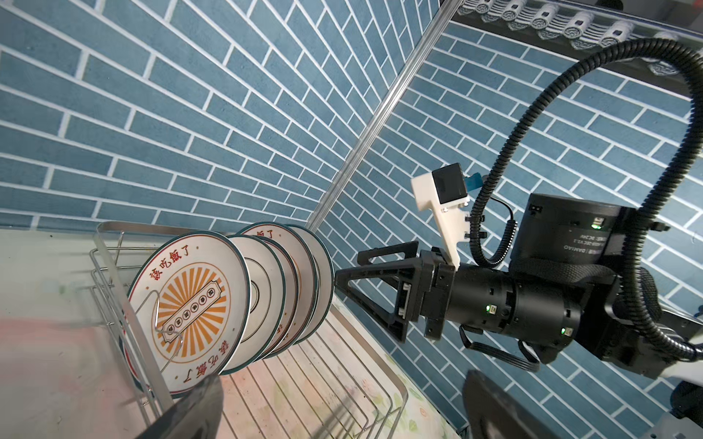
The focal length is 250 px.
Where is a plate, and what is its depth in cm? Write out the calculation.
Position in the image: (189, 291)
Opposite edges: (169, 241), (224, 365)
Apparent size = sqrt((224 - 169)^2 + (365 - 241)^2) = 136 px
Physical size: about 17.4 cm
Depth = focal length * physical size / apparent size = 250 * 17.4 / 136 = 32.0 cm
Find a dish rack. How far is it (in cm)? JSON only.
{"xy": [326, 389], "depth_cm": 46.1}
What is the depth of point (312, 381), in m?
0.455
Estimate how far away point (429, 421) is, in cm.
58.3
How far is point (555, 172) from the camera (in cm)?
59.9
